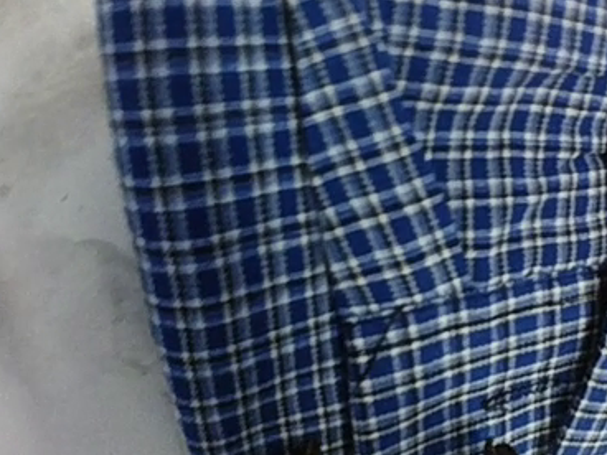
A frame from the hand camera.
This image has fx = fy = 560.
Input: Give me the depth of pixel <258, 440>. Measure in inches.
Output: Roughly 3.7 in from the viewpoint.
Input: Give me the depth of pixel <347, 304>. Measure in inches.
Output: Roughly 3.6 in from the viewpoint.
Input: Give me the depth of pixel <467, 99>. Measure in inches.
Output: Roughly 3.3 in from the viewpoint.
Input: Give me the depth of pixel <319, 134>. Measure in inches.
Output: Roughly 3.2 in from the viewpoint.
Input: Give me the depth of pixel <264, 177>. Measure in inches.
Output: Roughly 3.1 in from the viewpoint.
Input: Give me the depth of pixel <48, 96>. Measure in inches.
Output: Roughly 3.1 in from the viewpoint.
